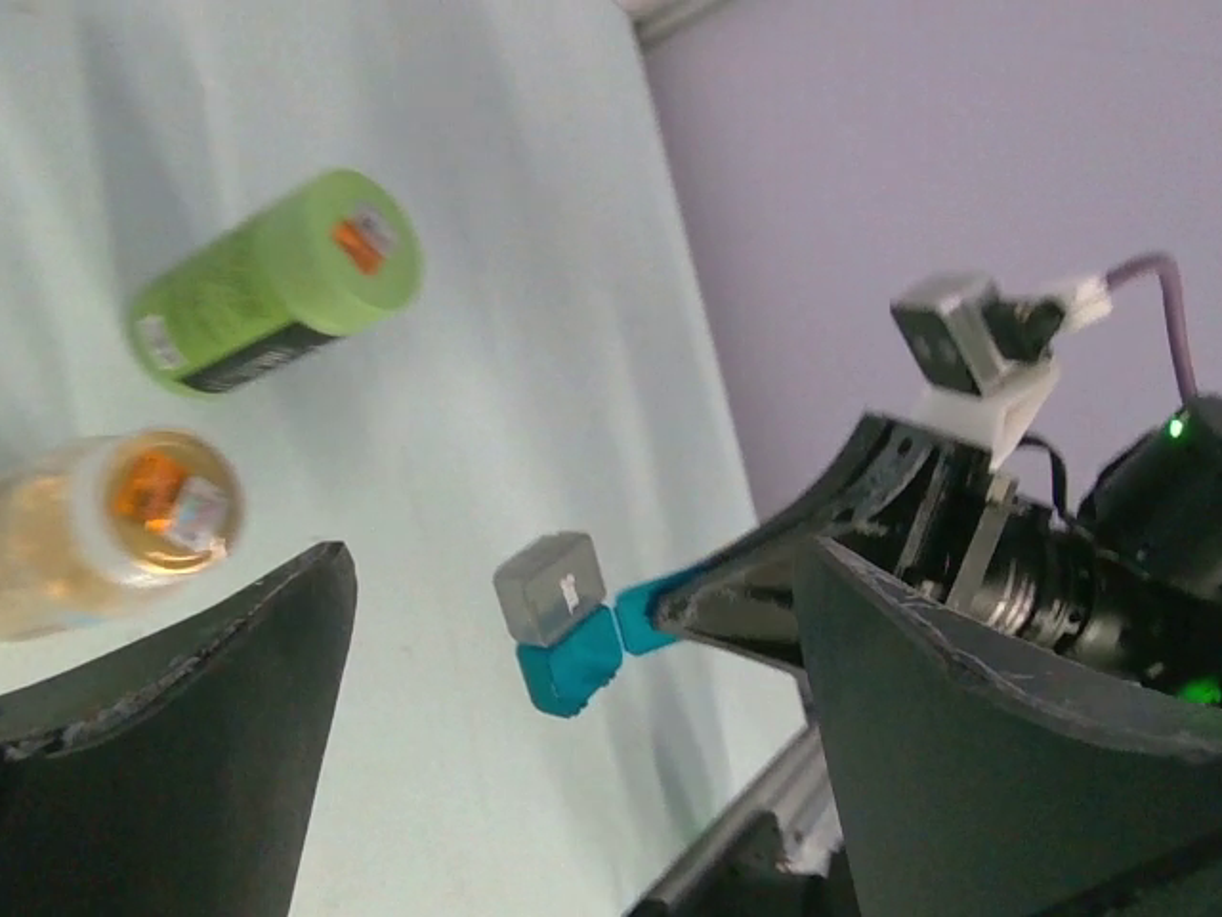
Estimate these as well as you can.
<question>Teleop here, how wide is the green bottle at x=310, y=272 so I can set the jaws in centimetres? Roughly is fine. Spell it out.</question>
<answer>five centimetres</answer>
<question>Can you tell how far the pale beige bottle at x=62, y=545 is from the camera in centimetres? Roughly is fine. Spell it out.</question>
<answer>twenty centimetres</answer>
